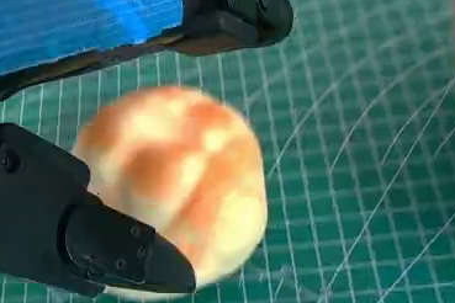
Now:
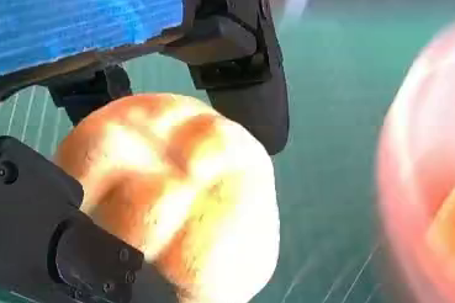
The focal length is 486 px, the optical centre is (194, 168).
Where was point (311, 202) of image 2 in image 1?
[379, 28]
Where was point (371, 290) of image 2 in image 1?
out of view
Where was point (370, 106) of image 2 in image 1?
out of view
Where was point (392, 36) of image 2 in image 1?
out of view
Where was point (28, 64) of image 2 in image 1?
on the gripper
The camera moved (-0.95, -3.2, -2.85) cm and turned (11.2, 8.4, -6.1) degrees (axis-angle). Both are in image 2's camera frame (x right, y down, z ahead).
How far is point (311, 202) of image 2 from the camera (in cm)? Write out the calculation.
Same point in image 1: (379, 28)
Lens distortion: small
With the camera's turn undone = (379, 28) rotated by (-11.2, -8.4, 6.1) degrees = (305, 145)
Parallax in y = 145 − 202 = -57 px
Pixels from centre = 145 − 168 = -23 px
Depth = (focal length × move down − pixels from centre × move ahead) ÷ parallax = (486 × (-3.2) − (-23) × (-2.85)) ÷ (-57) = (-1555.2 − 65.55) ÷ (-57) = -1620.75 ÷ (-57) = 28.4 cm
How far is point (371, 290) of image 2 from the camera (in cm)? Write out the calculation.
Same point in image 1: out of view, so can't triangulate
Depth by eye ≈ 24.5 cm
